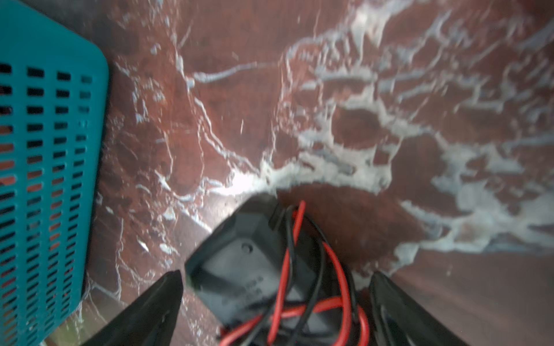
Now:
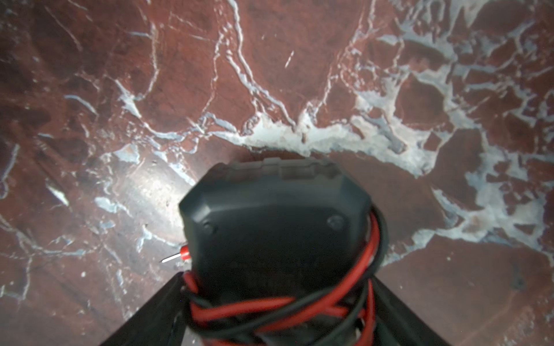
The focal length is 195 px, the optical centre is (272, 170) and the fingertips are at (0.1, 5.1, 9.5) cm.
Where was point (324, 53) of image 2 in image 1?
[263, 114]
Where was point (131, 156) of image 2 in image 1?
[171, 215]
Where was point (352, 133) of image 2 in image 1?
[303, 167]
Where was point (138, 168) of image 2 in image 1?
[176, 222]
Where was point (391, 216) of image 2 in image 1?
[363, 234]
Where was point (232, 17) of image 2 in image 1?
[201, 112]
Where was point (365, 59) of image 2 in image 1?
[295, 106]
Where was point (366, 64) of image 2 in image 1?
[297, 110]
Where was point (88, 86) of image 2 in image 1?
[144, 177]
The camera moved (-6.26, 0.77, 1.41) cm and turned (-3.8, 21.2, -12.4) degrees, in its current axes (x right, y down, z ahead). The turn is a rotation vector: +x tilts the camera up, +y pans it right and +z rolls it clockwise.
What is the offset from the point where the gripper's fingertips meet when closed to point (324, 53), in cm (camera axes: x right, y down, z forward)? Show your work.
In image 1: (263, 114)
Lens distortion: small
With the camera's turn undone = (263, 114) rotated by (3.8, -21.2, 12.4) degrees = (201, 86)
Parallax in x = 201 - 324 = -123 px
Pixels from centre = 201 - 272 = -71 px
Depth = (focal length × move right - pixels from centre × move ahead) / parallax = (195 × (-6.26) - (-71) × 1.41) / (-123) = (-1220.7 - (-100.11)) / (-123) = -1120.59 / (-123) = 9.1 cm
Right of the camera ≈ 2.4 cm
Down from the camera ≈ -5.1 cm
From the fingertips = (right, down, depth) - fingertips = (2.4, -5.1, 9.1) - (0.1, 5.1, 9.5) = (2.3, -10.2, -0.4) cm
Would the fingertips close on that exact spot? no
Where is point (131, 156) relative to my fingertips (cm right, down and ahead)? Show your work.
In image 1: (171, 215)
Lens distortion: small
With the camera's turn undone = (171, 215) rotated by (3.8, -21.2, 12.4) degrees = (44, 175)
Parallax in x = 44 - 131 = -87 px
Pixels from centre = 44 - 272 = -228 px
Depth = (focal length × move right - pixels from centre × move ahead) / parallax = (195 × (-6.26) - (-228) × 1.41) / (-87) = (-1220.7 - (-321.48)) / (-87) = -899.22 / (-87) = 10.3 cm
Right of the camera = (x - centre x) × depth / focal length = (131 - 272) × 10.3 / 195 = -7.4 cm
Down from the camera = (y - centre y) × depth / focal length = (156 - 170) × 10.3 / 195 = -0.7 cm
From the fingertips = (right, down, depth) - fingertips = (-7.4, -0.7, 10.3) - (0.1, 5.1, 9.5) = (-7.5, -5.8, 0.8) cm
Would the fingertips close on that exact spot? no
